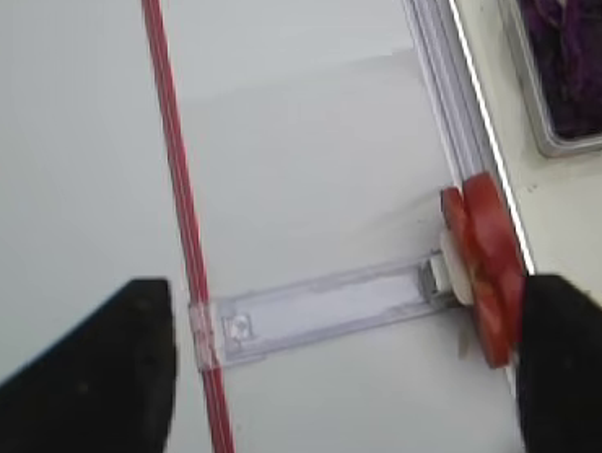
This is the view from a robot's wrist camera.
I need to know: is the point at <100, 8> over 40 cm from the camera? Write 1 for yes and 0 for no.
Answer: 1
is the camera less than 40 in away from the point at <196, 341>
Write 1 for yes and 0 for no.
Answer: 1
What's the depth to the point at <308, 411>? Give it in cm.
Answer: 45.1 cm, roughly.
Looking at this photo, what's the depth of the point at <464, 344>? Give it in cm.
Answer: About 45.0 cm from the camera.
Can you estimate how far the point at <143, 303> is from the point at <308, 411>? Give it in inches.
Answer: My estimate is 14.0 in.
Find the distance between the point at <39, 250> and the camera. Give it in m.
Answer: 0.479 m, roughly.
